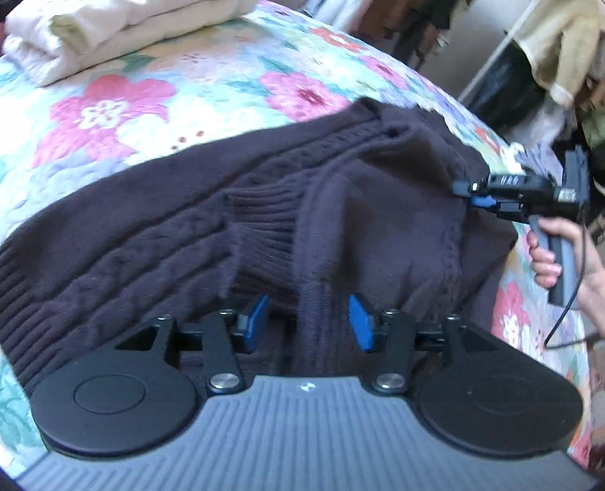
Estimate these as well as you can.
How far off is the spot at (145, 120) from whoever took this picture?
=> 22.1 cm
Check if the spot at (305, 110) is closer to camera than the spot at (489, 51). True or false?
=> true
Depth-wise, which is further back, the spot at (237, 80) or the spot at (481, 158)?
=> the spot at (481, 158)
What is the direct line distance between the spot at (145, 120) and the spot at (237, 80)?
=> 14.7 cm
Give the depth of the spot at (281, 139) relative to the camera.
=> 26.2 cm
